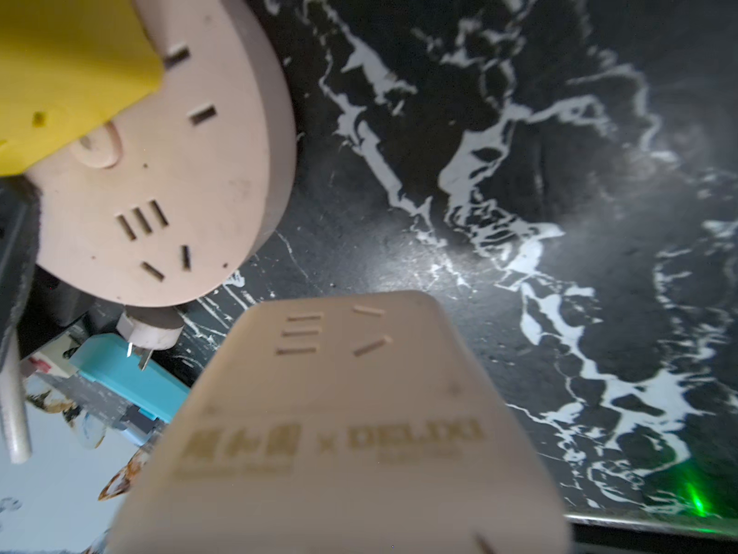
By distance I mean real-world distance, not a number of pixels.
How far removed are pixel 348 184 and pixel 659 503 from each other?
8.60 inches

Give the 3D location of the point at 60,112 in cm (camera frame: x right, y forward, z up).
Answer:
(-7.6, 7.2, 3.8)

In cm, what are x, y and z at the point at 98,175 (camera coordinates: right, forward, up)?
(-8.6, 9.4, 3.0)

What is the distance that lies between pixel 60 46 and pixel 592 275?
14.9 cm

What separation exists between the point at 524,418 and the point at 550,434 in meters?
0.015

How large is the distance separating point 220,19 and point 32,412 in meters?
0.897

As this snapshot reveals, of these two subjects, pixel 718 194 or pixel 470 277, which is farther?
pixel 470 277

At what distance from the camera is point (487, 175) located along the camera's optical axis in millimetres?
99

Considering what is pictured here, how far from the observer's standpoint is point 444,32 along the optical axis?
81 millimetres

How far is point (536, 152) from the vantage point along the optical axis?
0.298 feet

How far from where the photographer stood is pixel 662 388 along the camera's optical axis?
124 mm

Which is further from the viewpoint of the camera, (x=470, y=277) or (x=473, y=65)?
(x=470, y=277)

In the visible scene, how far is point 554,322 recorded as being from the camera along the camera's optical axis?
0.122 metres

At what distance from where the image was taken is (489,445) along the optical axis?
4.7 centimetres

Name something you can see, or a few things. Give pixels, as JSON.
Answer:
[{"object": "plug", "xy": [342, 430]}]

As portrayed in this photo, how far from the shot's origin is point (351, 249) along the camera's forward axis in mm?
133

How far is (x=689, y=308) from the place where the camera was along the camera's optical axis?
0.103 m

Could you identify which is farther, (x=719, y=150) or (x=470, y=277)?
(x=470, y=277)
